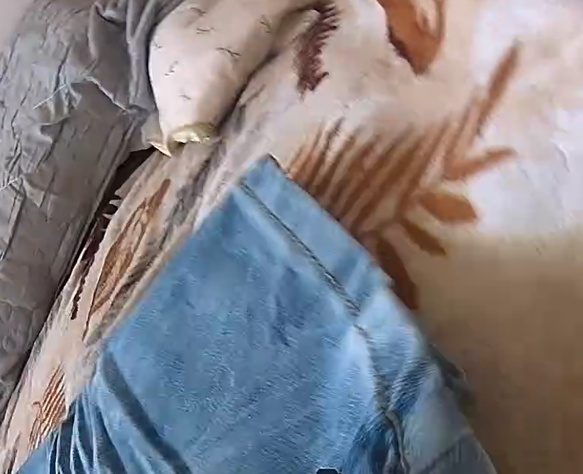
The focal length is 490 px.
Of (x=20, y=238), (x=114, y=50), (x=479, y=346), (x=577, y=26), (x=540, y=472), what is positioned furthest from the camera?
(x=20, y=238)

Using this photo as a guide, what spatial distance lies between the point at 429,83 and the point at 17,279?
56.7 centimetres

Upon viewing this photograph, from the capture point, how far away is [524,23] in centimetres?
16.5

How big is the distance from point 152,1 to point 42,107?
18.0 centimetres

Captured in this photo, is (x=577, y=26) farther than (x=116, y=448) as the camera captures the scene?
No

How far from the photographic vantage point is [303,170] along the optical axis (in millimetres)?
248

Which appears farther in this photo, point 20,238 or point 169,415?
point 20,238

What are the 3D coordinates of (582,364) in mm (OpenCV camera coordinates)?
(68, 27, 95)

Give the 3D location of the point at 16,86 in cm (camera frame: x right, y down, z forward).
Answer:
(-39.2, -23.7, 59.1)

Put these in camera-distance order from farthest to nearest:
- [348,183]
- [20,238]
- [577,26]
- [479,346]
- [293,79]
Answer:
[20,238]
[293,79]
[348,183]
[577,26]
[479,346]

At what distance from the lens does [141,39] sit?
49.1cm

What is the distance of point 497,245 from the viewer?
128 mm

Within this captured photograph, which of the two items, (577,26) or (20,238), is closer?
(577,26)

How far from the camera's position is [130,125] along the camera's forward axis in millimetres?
576

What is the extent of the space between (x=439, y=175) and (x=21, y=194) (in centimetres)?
54.2

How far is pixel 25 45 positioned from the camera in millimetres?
592

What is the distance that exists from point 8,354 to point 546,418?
69.2 cm

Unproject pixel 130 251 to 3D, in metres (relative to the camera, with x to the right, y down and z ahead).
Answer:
(-0.155, 0.008, 0.449)

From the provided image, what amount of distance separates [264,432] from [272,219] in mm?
76

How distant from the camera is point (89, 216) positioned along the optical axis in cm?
60.1

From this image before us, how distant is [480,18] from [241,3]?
0.32 m

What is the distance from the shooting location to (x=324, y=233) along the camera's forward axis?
161 mm

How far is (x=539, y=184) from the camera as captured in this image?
12.8cm
